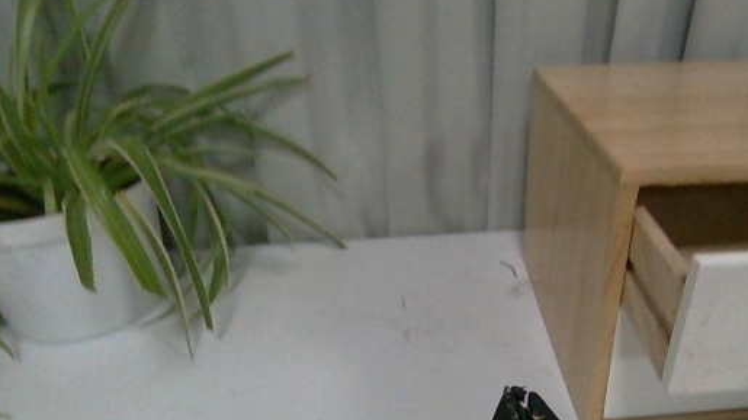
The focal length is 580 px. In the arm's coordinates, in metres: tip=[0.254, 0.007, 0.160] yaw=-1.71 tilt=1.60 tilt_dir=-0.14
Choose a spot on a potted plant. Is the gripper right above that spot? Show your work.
Potted plant: at (74, 230)
Going straight down, the gripper lands: below the image
Offset right in the image ≈ -0.254 m
Offset up in the image ≈ 0.264 m
Image right, in the arm's axes = (cos(yaw), sin(yaw)) = (cos(-1.71), sin(-1.71)) = (-0.139, -0.990)
Image up, in the arm's axes = (-sin(yaw), cos(yaw)) = (0.990, -0.139)
Move = offset right × image right + offset up × image up = -0.254 × (-0.139, -0.990) + 0.264 × (0.990, -0.139) = (0.297, 0.215) m
Goal = tip + move = (0.254, 0.007) + (0.297, 0.215) = (0.551, 0.222) m
Length of the move = √(0.297² + 0.215²) = 0.367 m
Lined up (within 0.02 m)? 0.367 ≥ 0.02, so no
